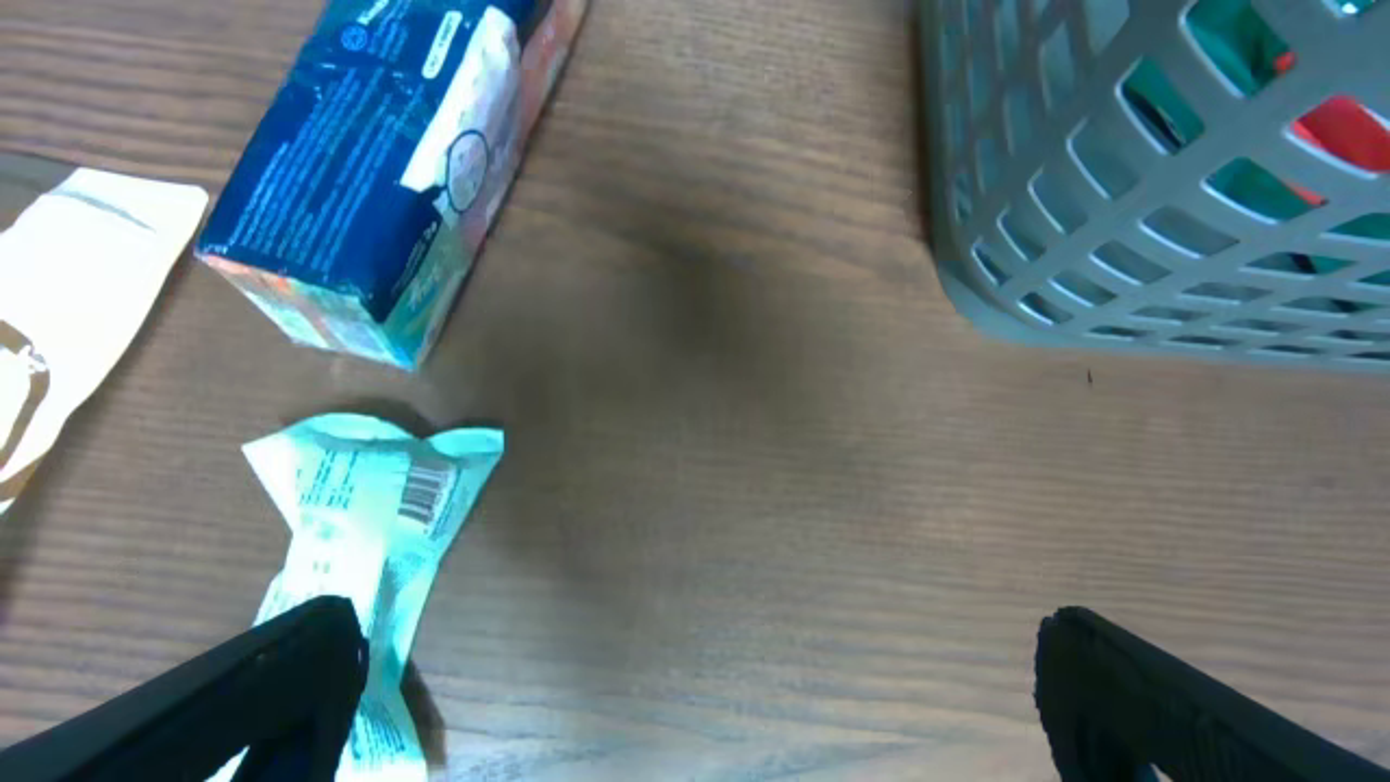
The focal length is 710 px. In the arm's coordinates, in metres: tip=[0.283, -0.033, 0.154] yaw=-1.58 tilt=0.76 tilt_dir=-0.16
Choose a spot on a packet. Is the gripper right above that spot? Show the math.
Packet: at (94, 242)
Where the gripper would land: (627, 620)
Error right in the picture: about -0.195 m
Error up in the picture: about 0.126 m
Picture right, in the arm's axes = (cos(yaw), sin(yaw)) = (cos(-1.58), sin(-1.58)) = (-0.009, -1.000)
Picture up, in the arm's axes = (-sin(yaw), cos(yaw)) = (1.000, -0.009)
Move = error right * picture right + error up * picture up = -0.195 * (-0.009, -1.000) + 0.126 * (1.000, -0.009) = (0.128, 0.194) m
Target = tip + move = (0.283, -0.033) + (0.128, 0.194) = (0.411, 0.161) m
Distance to move = sqrt(0.128^2 + 0.194^2) = 0.232 m
Lined up (within 0.02 m)? 0.232 >= 0.02, so no
